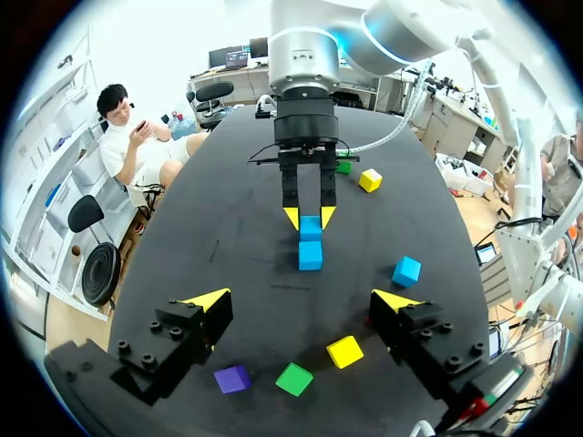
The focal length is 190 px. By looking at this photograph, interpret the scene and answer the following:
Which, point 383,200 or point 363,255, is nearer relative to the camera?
point 363,255

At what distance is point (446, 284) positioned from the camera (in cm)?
24.0

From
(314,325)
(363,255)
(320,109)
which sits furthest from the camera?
(363,255)

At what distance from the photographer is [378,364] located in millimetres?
182

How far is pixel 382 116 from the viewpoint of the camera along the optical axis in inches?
24.04

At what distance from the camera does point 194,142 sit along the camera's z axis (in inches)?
36.06

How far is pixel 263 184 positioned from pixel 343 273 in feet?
0.742

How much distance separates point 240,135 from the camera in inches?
19.49

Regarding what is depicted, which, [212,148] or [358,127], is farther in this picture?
[358,127]

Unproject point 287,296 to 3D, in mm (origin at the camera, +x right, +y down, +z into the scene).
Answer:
(-17, 98, 243)

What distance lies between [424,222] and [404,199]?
6.2cm

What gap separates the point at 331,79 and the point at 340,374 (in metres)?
0.352

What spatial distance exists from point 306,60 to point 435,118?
209.1 centimetres

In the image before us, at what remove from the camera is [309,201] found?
1.122 ft

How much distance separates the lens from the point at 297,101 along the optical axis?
0.192m

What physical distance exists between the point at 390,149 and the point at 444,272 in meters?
0.351

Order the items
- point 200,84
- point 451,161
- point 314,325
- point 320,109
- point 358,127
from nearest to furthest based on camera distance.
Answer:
point 320,109 < point 314,325 < point 358,127 < point 451,161 < point 200,84

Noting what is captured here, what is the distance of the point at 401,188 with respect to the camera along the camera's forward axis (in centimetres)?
36.8

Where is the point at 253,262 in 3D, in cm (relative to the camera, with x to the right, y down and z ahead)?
(-6.8, 5.8, 27.1)

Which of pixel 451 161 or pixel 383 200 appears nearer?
pixel 383 200

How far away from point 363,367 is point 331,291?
117 millimetres

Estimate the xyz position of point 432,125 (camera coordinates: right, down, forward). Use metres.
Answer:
(1.416, -1.048, 1.496)

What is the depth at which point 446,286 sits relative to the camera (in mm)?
239
